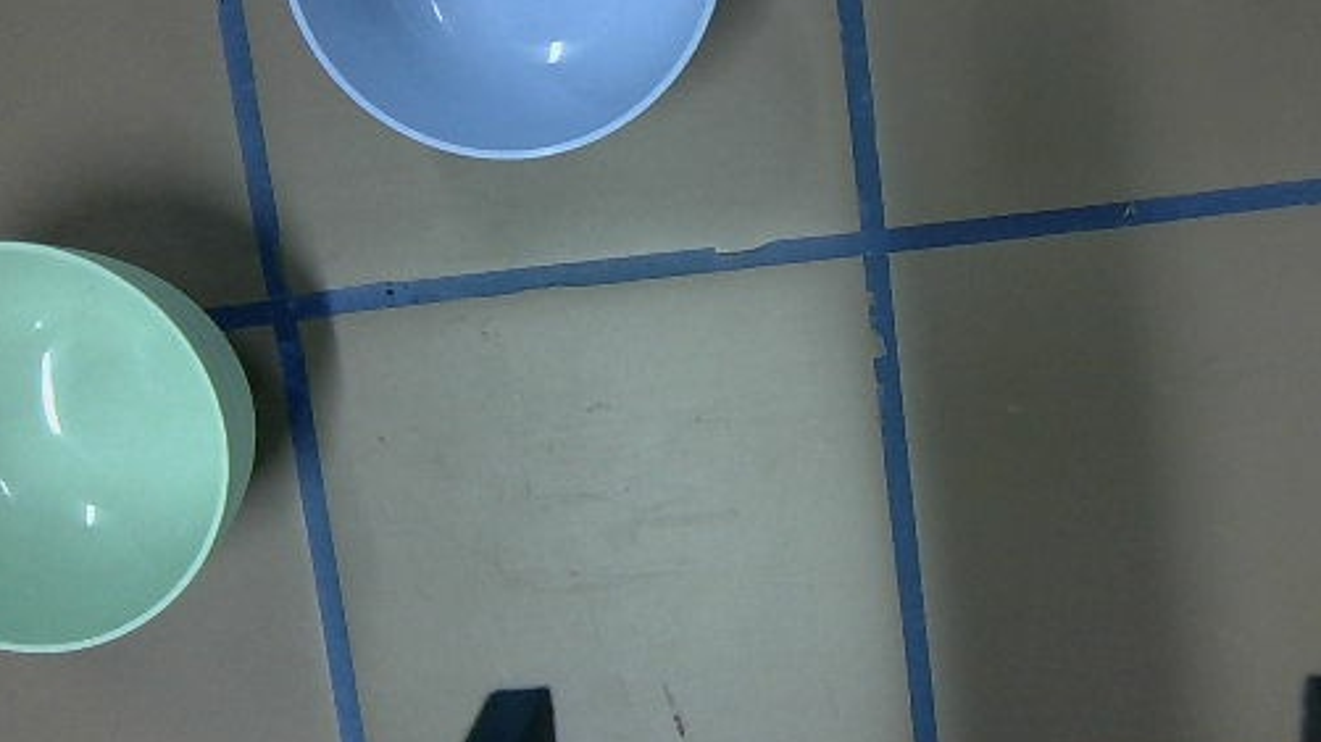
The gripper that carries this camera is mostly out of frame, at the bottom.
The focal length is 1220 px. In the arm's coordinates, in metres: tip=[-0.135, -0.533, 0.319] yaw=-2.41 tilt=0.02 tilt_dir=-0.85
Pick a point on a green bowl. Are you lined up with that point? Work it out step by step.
Green bowl: at (114, 393)
Spot straight below the gripper: (862, 340)
Gap right in the picture ≈ -0.303 m
Gap up in the picture ≈ -0.016 m
Picture right, in the arm's axes = (cos(yaw), sin(yaw)) = (cos(-2.41), sin(-2.41)) = (-0.744, -0.668)
Picture up, in the arm's axes = (-sin(yaw), cos(yaw)) = (0.668, -0.744)
Move = gap right × picture right + gap up × picture up = -0.303 × (-0.744, -0.668) + (-0.016) × (0.668, -0.744) = (0.215, 0.214) m
Target = tip + move = (-0.135, -0.533) + (0.215, 0.214) = (0.080, -0.319) m
Distance to move = √(0.215² + 0.214²) = 0.303 m
Lined up (within 0.02 m)? 0.303 ≥ 0.02, so no
